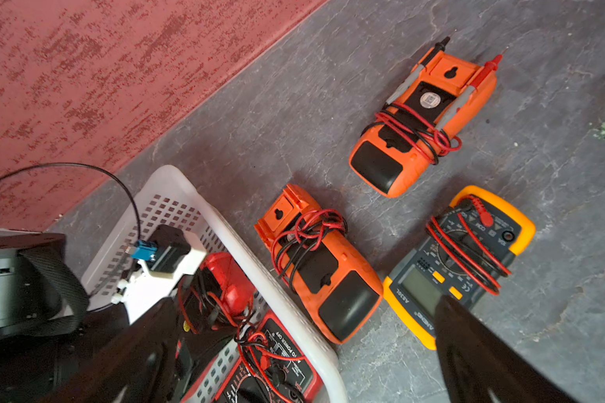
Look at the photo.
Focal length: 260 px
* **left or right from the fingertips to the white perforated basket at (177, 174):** left
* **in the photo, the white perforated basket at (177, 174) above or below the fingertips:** above
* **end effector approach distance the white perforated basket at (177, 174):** 9 inches
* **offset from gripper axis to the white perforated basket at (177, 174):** 7 inches to the left, then 3 inches down
